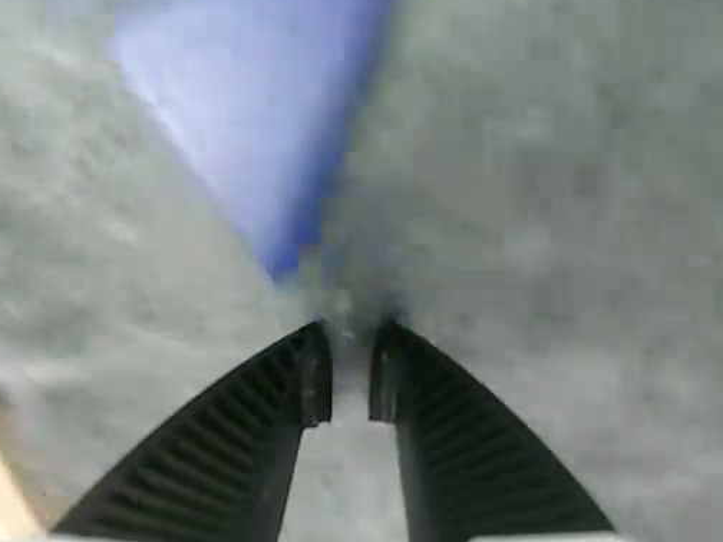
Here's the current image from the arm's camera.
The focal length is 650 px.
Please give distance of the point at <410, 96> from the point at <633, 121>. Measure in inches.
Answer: 1.3 inches
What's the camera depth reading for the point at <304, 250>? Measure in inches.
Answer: 4.5 inches
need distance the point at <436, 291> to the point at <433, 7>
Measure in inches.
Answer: 1.9 inches
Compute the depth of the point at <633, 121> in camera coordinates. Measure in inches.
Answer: 3.8 inches
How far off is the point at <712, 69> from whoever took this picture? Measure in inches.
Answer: 3.6 inches
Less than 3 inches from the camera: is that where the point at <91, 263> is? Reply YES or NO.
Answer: NO
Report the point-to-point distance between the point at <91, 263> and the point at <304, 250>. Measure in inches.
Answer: 1.5 inches
